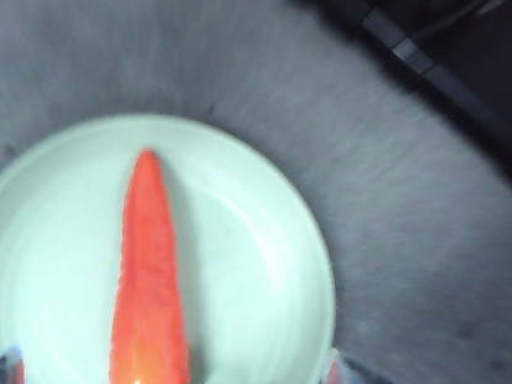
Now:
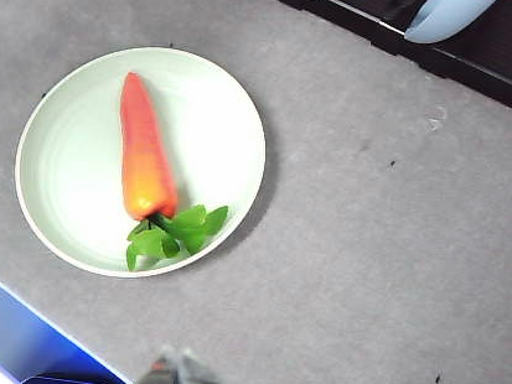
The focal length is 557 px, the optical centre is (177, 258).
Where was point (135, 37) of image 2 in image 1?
[160, 84]
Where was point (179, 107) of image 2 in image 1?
[210, 214]
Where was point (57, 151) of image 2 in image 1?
[20, 250]
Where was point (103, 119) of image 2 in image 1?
[95, 209]
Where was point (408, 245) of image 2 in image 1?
out of view
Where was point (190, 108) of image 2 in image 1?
[226, 220]
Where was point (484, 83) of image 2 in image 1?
out of view
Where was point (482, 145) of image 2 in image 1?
out of view
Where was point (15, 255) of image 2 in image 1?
out of view
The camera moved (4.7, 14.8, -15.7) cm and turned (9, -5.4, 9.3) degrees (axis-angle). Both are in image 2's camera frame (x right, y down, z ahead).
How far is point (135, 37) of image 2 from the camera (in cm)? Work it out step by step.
Match in image 1: (160, 84)
Lens distortion: small
With the camera's turn undone = (160, 84) rotated by (-9, 5.4, -9.3) degrees = (192, 177)
Parallax in y = 177 - 37 = 140 px
Pixels from centre = 177 - 258 = -81 px
Depth = (focal length * move down - pixels from centre * move ahead) / parallax = (557 * 14.8 - (-81) * (-15.7)) / 140 = (8243.6 - 1271.7) / 140 = 6971.9 / 140 = 49.8 cm
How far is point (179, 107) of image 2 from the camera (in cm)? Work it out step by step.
Match in image 1: (210, 214)
Lens distortion: small
With the camera's turn undone = (210, 214) rotated by (-9, 5.4, -9.3) degrees = (262, 292)
Parallax in y = 292 - 107 = 185 px
Pixels from centre = 292 - 258 = 34 px
Depth = (focal length * move down - pixels from centre * move ahead) / parallax = (557 * 14.8 - 34 * (-15.7)) / 185 = (8243.6 - (-533.8)) / 185 = 8777.4 / 185 = 47.4 cm
